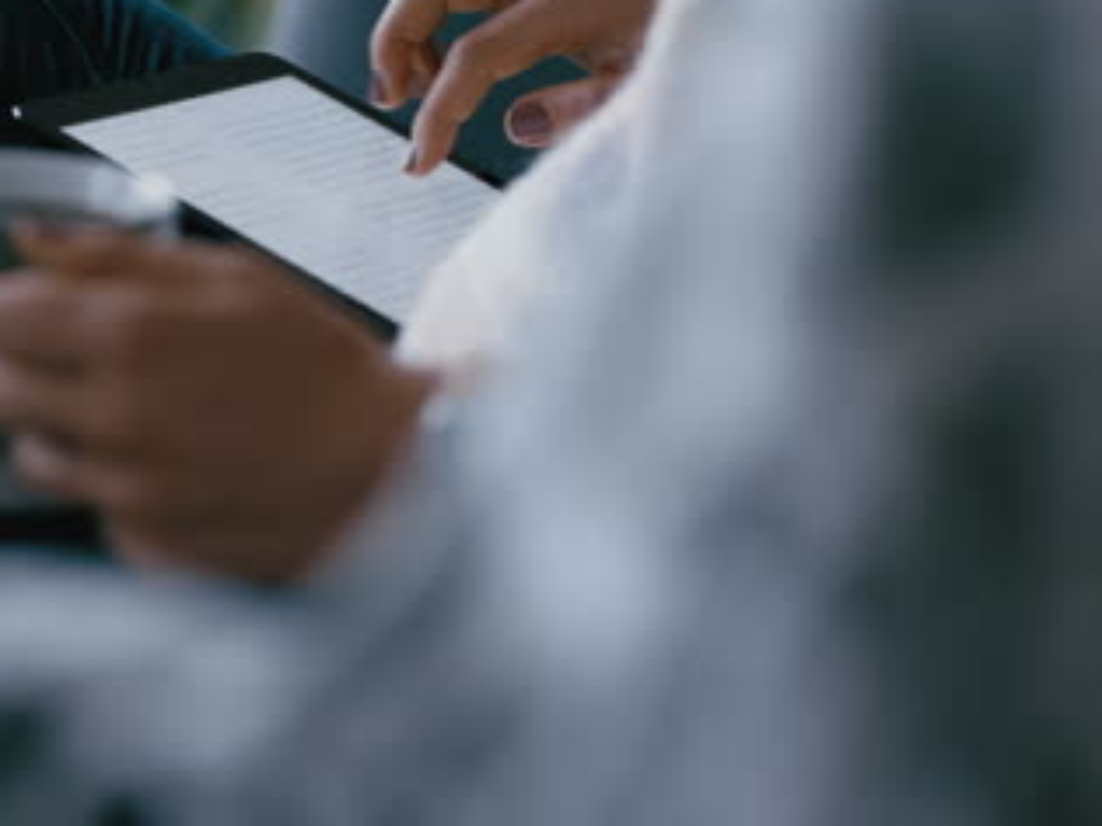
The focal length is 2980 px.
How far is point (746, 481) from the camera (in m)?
0.70
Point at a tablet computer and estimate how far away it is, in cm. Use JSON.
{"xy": [285, 173], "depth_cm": 107.7}
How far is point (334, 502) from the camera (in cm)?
75.6
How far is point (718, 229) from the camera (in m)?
0.71
